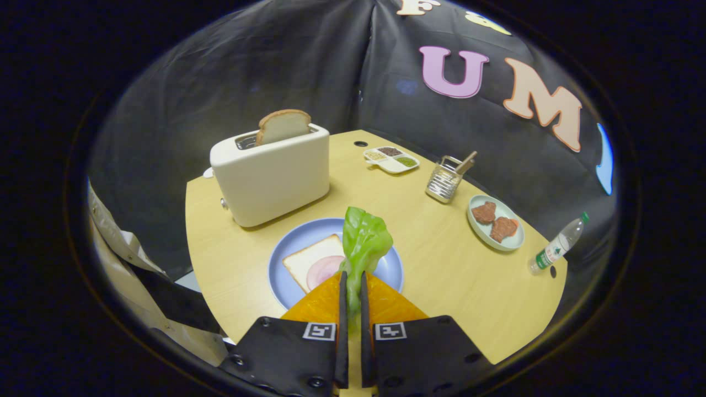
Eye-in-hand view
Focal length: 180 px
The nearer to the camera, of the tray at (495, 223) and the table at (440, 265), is the table.
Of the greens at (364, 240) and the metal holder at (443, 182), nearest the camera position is the greens.
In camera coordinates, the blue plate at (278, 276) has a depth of 0.233 m.
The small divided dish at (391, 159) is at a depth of 0.555 m.
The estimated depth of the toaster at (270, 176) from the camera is 0.262 m.
